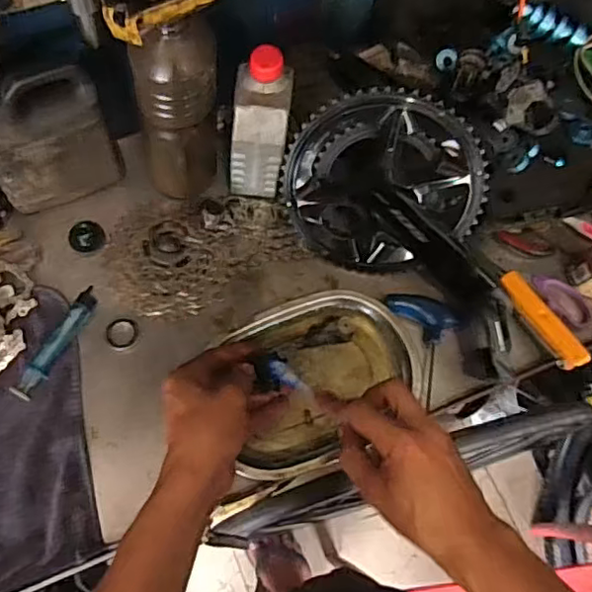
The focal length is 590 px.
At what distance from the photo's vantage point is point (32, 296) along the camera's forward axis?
2.003ft

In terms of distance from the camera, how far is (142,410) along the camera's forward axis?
0.586 metres

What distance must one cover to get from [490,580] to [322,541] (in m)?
0.967

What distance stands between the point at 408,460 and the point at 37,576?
343mm

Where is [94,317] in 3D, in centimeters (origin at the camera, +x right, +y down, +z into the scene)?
(-21.5, 2.3, 61.0)

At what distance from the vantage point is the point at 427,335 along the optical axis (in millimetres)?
639

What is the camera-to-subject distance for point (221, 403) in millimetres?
462

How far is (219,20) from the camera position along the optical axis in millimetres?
607

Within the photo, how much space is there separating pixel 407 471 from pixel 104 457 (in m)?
0.290

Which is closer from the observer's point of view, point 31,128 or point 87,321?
point 31,128

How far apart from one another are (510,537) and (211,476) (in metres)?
0.220

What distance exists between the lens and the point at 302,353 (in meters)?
0.619

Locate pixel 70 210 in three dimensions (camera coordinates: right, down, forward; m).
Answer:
(-0.254, -0.097, 0.636)

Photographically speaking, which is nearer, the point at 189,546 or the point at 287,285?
the point at 189,546

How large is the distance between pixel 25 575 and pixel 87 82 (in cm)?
44.9

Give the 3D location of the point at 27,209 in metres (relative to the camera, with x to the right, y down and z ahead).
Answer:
(-0.296, -0.096, 0.617)

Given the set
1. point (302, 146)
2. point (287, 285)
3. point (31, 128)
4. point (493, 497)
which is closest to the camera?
point (31, 128)

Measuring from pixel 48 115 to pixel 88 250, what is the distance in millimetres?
164

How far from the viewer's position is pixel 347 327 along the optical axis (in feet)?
2.065

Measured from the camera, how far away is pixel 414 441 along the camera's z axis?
1.507 feet

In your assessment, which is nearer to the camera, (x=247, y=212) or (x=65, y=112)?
(x=65, y=112)

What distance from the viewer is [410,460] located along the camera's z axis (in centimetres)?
45.7

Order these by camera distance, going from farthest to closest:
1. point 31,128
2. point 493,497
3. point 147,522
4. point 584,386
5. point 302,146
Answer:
point 493,497
point 584,386
point 302,146
point 31,128
point 147,522
